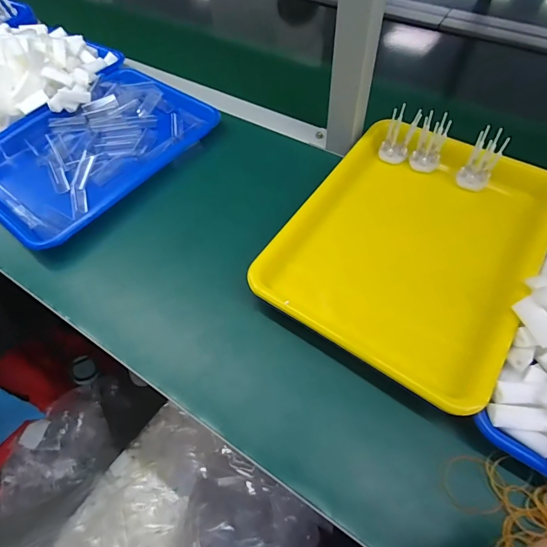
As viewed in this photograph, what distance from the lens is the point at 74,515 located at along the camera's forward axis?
2.795 ft

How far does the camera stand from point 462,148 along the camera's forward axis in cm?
47.4

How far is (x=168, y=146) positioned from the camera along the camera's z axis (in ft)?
1.875

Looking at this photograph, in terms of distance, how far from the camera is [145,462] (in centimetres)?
92.2

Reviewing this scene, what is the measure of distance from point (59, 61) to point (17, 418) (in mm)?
748

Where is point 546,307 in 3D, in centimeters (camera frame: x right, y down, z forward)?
(24.5, 2.9, 34.6)

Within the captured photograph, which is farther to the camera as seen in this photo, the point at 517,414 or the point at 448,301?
the point at 448,301

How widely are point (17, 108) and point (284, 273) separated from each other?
1.635 feet

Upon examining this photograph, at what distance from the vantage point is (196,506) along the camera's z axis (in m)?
0.712

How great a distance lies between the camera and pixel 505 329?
1.221ft

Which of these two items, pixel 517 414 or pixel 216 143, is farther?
pixel 216 143

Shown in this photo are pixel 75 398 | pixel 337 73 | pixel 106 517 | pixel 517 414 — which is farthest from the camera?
pixel 75 398

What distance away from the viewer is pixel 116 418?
3.378ft

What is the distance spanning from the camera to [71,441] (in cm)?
96.8

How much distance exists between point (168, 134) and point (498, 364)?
538mm

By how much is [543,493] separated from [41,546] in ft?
3.133

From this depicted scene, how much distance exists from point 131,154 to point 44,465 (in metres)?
0.876

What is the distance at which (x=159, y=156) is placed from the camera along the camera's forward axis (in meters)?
0.561

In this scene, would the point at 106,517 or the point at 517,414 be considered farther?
the point at 106,517

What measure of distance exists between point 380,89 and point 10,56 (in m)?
1.083

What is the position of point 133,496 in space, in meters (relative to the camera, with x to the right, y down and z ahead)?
(-0.304, 0.479, 0.839)

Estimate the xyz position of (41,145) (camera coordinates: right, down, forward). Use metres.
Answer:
(-0.362, -0.201, 0.579)

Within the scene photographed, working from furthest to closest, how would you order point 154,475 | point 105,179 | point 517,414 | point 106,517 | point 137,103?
point 154,475 → point 106,517 → point 137,103 → point 105,179 → point 517,414
